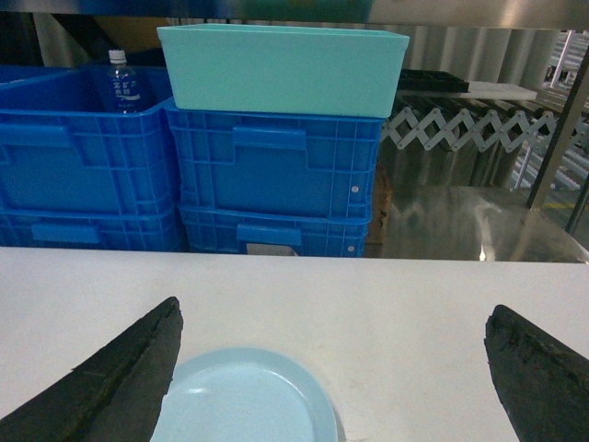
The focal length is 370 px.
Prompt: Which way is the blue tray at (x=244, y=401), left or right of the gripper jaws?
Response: left

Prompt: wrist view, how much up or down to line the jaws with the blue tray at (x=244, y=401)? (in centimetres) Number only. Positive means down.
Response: +25.5

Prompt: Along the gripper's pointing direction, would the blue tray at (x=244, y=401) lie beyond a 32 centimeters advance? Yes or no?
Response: no

